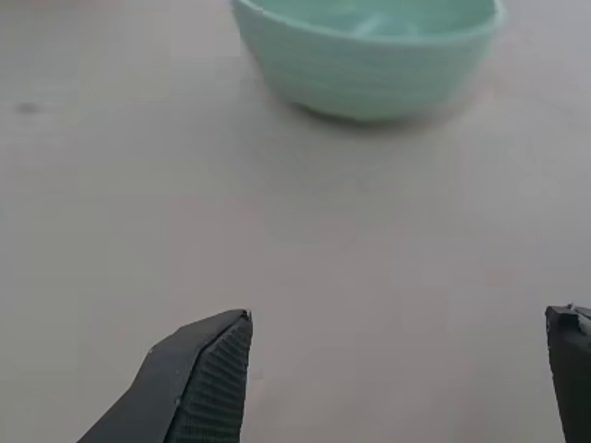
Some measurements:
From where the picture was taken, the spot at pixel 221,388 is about 8cm away.
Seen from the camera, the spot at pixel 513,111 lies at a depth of 31cm.
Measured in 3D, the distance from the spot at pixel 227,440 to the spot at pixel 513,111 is 28cm.
